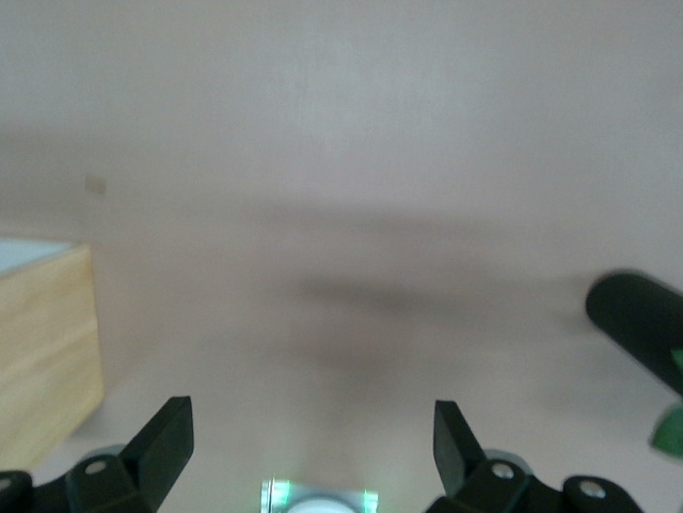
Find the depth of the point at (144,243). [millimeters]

I'd say 581 mm.

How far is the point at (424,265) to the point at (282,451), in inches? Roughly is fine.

Somewhere around 15 in.

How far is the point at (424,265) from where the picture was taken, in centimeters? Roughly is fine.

Somewhere near 57 cm.

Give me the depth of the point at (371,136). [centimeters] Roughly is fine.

It's roughly 53 cm from the lens.

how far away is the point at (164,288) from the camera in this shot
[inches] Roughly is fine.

I'd say 24 in.

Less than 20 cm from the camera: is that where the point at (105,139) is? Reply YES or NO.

NO.

